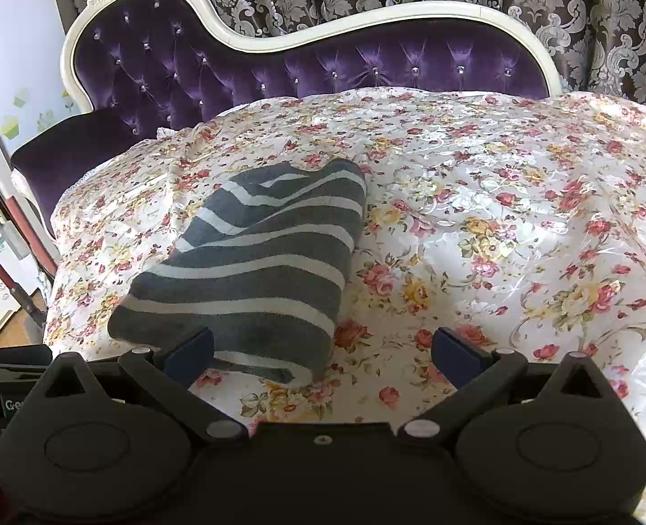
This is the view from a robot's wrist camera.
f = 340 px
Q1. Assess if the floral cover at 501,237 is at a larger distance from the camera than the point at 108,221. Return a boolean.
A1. False

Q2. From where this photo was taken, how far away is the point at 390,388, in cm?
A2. 19.1 centimetres.

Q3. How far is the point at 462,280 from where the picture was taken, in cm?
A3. 24.9 centimetres.

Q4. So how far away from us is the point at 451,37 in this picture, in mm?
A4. 522 millimetres.

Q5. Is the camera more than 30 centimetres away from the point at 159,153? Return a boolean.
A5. True

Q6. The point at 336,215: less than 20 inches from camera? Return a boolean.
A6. True

